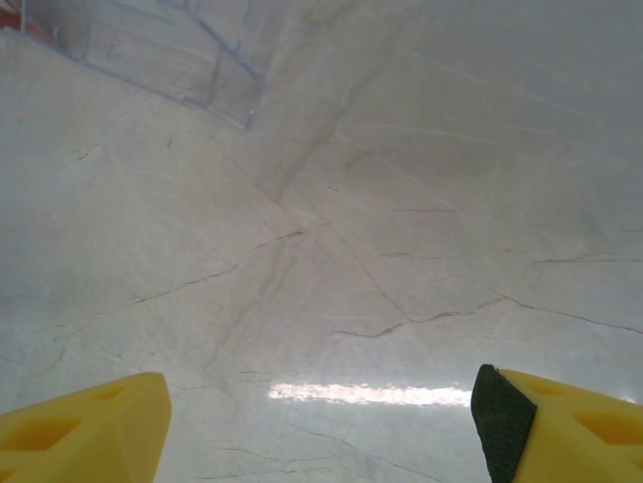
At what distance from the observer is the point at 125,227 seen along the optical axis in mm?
199

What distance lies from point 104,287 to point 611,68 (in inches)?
9.32

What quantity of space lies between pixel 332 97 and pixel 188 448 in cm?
18.8

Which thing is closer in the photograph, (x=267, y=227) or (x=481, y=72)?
(x=481, y=72)

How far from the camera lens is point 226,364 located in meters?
0.190

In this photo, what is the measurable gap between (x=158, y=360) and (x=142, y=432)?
5.32 inches

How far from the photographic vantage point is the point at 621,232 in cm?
12.7

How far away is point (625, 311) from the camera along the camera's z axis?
12.9 cm

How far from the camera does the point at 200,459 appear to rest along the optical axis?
0.672 ft

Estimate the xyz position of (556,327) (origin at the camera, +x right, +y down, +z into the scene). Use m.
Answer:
(0.084, 0.030, 0.137)

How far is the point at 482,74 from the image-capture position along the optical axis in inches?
5.26

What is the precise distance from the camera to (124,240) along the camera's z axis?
201 mm

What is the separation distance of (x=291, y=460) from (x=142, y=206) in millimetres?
141

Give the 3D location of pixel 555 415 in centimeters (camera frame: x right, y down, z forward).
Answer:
(4.1, 2.9, 6.7)

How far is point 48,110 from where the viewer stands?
8.12 inches

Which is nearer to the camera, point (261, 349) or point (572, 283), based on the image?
point (572, 283)

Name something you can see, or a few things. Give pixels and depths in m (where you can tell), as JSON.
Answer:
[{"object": "pale veined table", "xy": [383, 202], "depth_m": 0.152}, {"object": "clear plastic tray", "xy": [151, 49]}]

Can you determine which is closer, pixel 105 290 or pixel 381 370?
pixel 381 370
